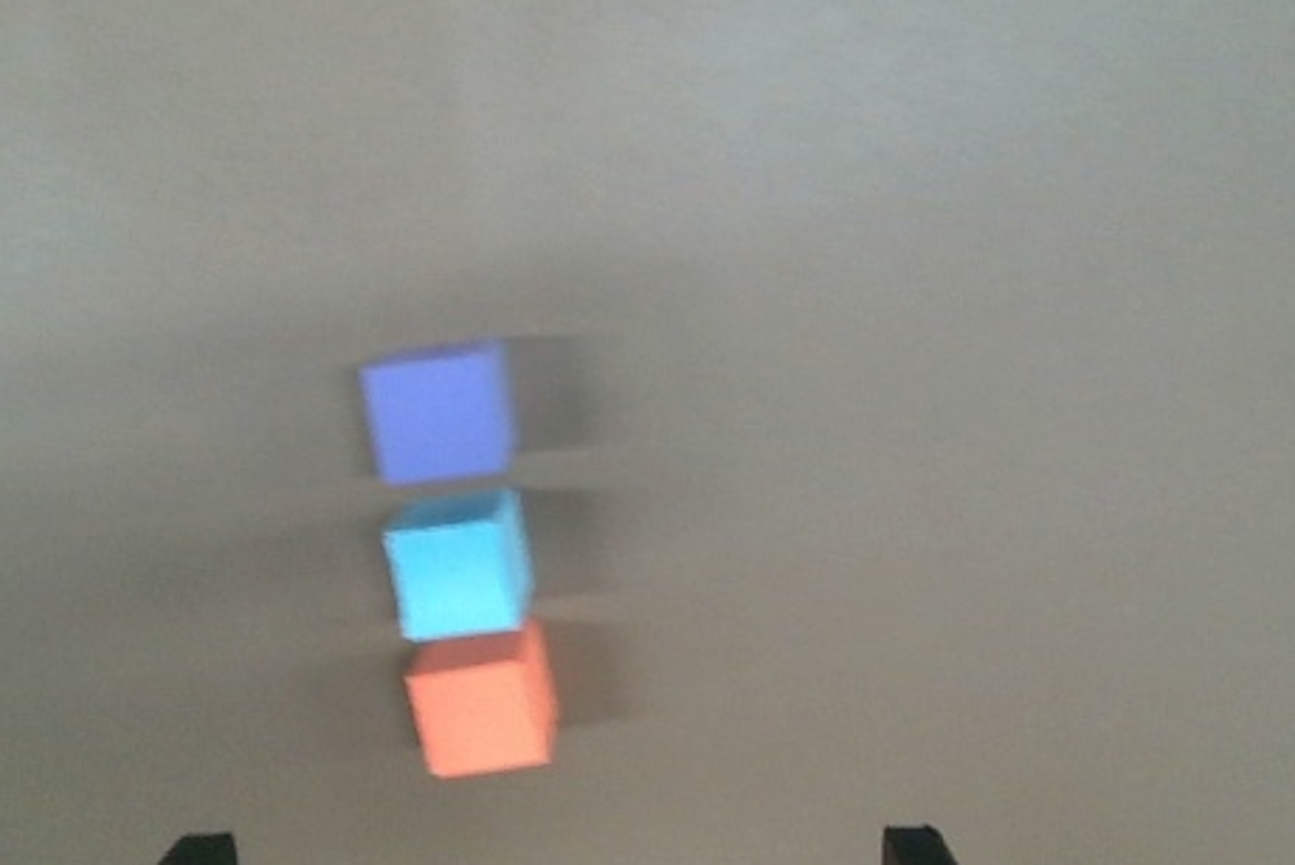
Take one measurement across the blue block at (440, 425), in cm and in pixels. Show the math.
Real size ~ 6.6 cm
Opposite edges: (431, 347), (447, 479)
Size in pixels = sqrt((447 - 431)**2 + (479 - 347)**2) = 133 px
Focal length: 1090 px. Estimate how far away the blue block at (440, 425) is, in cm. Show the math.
Distance = focal length * real size / size in pixels = 1090 * 6.6 / 133 = 54.1 cm
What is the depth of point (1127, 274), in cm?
57.4
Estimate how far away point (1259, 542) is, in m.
0.61
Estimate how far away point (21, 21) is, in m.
0.56
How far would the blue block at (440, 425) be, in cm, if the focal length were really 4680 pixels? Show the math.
Distance = focal length * real size / size in pixels = 4680 * 6.6 / 133 = 232.2 cm
